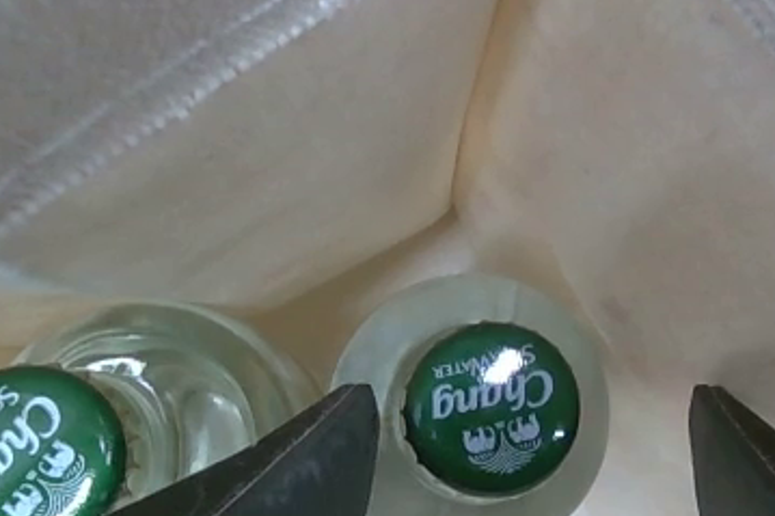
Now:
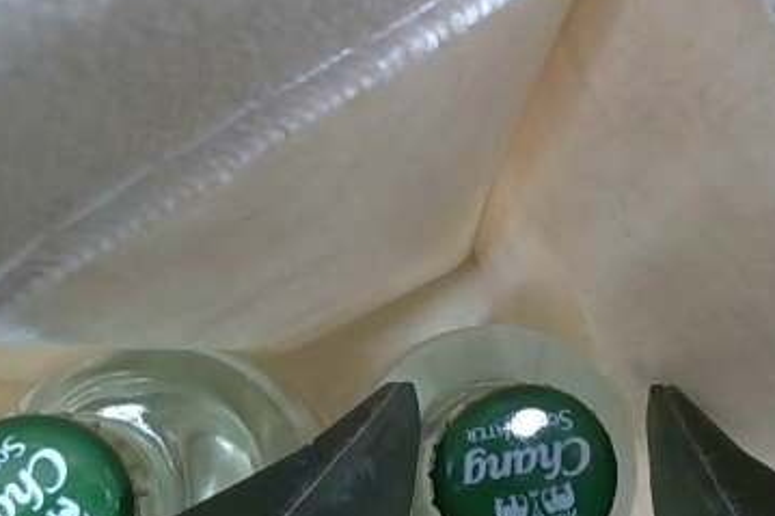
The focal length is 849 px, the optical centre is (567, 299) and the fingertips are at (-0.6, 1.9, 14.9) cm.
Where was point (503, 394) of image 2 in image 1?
[467, 332]
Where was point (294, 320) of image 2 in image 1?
[274, 273]
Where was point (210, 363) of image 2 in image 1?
[197, 320]
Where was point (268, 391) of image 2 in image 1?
[256, 348]
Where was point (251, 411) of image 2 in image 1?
[241, 367]
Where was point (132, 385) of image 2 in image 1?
[123, 342]
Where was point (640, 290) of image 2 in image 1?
[604, 227]
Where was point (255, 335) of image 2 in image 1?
[237, 288]
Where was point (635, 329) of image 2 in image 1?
[604, 267]
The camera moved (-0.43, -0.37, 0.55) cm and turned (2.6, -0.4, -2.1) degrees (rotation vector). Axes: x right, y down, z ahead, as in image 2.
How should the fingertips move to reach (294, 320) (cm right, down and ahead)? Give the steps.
Same point in image 1: (274, 273)
Lens distortion: small
With the camera's turn undone = (274, 273) rotated by (-2.6, 0.4, 2.1) degrees = (281, 301)
Parallax in y = 301 − 320 = -19 px
Pixels from centre = 301 − 299 = 2 px
Depth = (focal length × move down − pixels from centre × move ahead) / parallax = (849 × (-0.37) − 2 × 0.55) / (-19) = (-314.13 − 1.1) / (-19) = -315.23 / (-19) = 16.6 cm
Right of the camera = (x − centre x) × depth / focal length = (294 − 567) × 16.6 / 849 = -5.3 cm
Down from the camera = (y − centre y) × depth / focal length = (320 − 299) × 16.6 / 849 = 0.4 cm
Offset = (right, down, depth) − fingertips = (-5.3, 0.4, 16.6) − (-0.6, 1.9, 14.9) = (-4.7, -1.5, 1.7) cm
Would the fingertips close on that exact spot? no
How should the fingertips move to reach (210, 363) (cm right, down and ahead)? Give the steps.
Same point in image 1: (197, 320)
Lens distortion: small, but the point shifts too little to triangulate reliably
Estimated depth ≈ 15.4 cm
Right of the camera = (x − centre x) × depth / focal length = (210 − 567) × 15.4 / 849 = -6.5 cm
Down from the camera = (y − centre y) × depth / focal length = (363 − 299) × 15.4 / 849 = 1.2 cm
Offset = (right, down, depth) − fingertips = (-6.5, 1.2, 15.4) − (-0.6, 1.9, 14.9) = (-5.9, -0.7, 0.5) cm
Would the fingertips close on that exact spot? no
